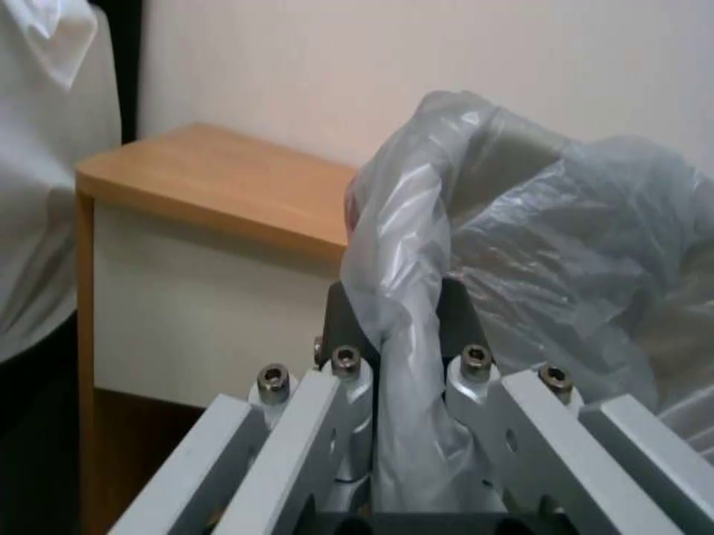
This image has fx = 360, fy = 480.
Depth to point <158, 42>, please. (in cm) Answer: Roughly 56.0 cm
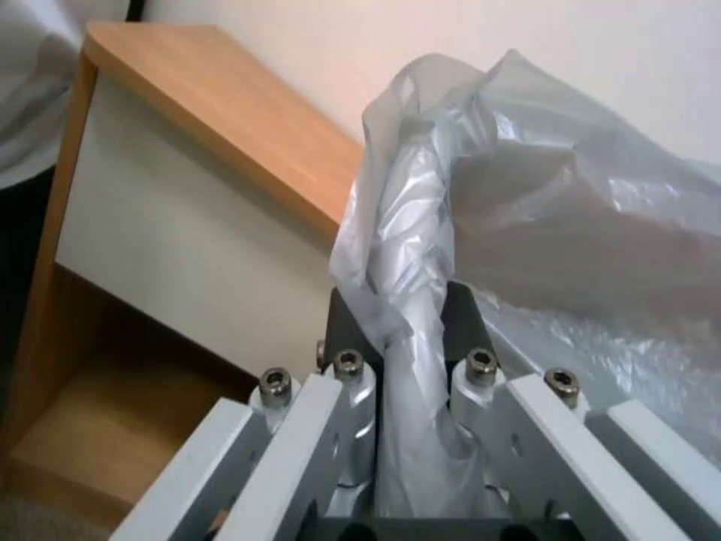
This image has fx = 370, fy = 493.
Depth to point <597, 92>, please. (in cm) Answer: Roughly 62.8 cm
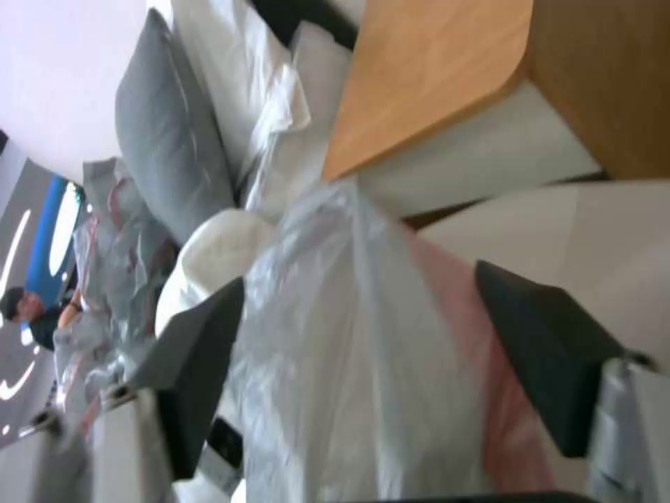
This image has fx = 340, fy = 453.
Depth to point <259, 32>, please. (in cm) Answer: Roughly 68.3 cm
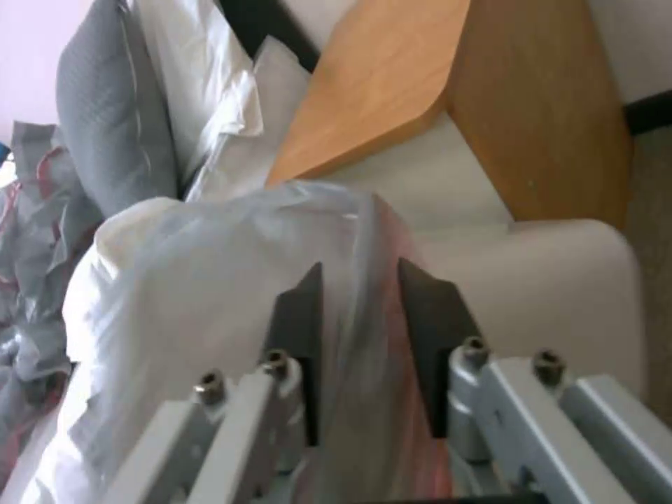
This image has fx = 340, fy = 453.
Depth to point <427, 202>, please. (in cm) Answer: Roughly 44.0 cm
